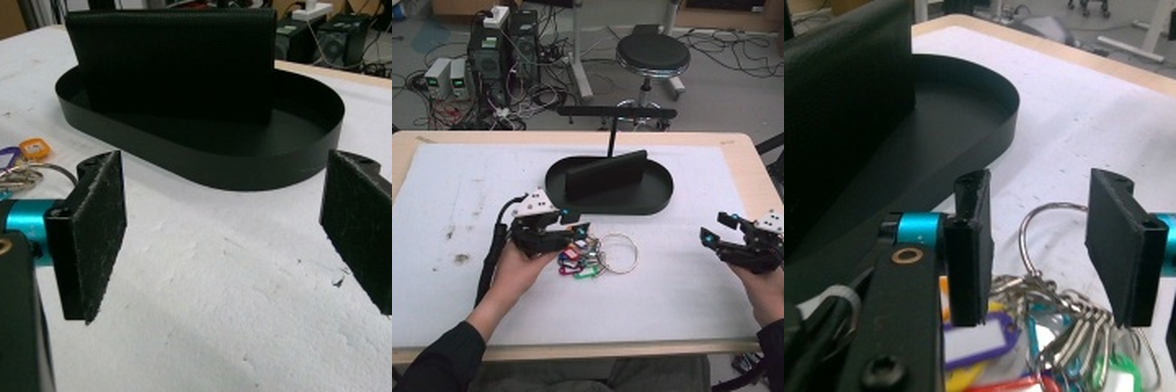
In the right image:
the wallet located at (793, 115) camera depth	7 inches.
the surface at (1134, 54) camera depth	93 inches.
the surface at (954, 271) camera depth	3 inches.
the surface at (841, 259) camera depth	7 inches.
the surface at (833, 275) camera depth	7 inches.
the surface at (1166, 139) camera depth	13 inches.
